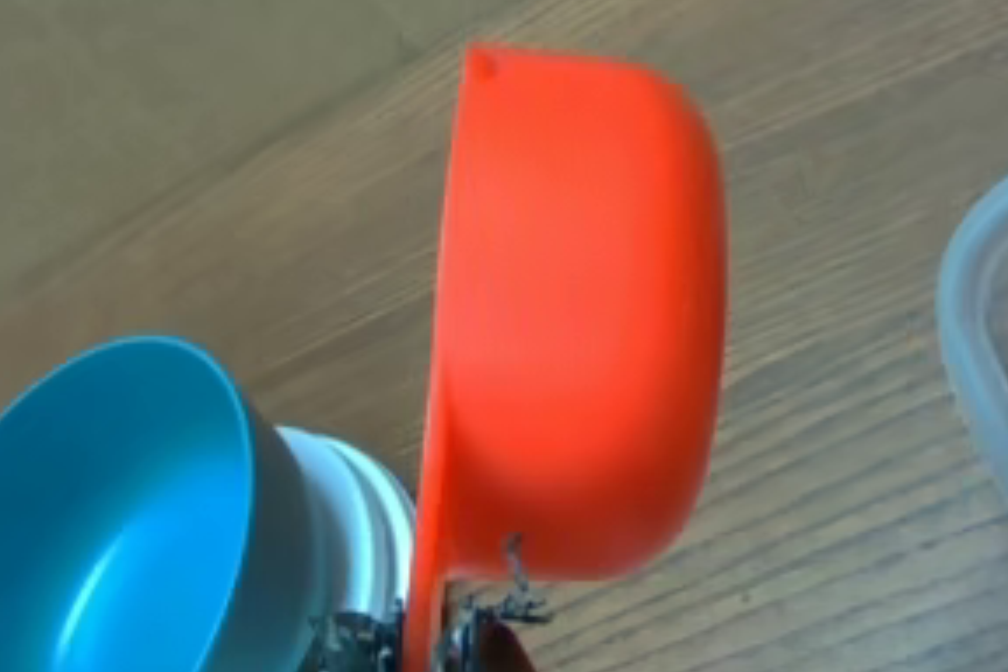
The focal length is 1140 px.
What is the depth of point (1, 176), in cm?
63.3
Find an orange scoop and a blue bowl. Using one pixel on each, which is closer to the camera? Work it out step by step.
Orange scoop: pixel (579, 271), depth ≈ 9.1 cm
Blue bowl: pixel (103, 596), depth ≈ 42.2 cm
Depths: 9.1 < 42.2
Answer: orange scoop
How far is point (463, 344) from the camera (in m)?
0.09
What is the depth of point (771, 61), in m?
0.45
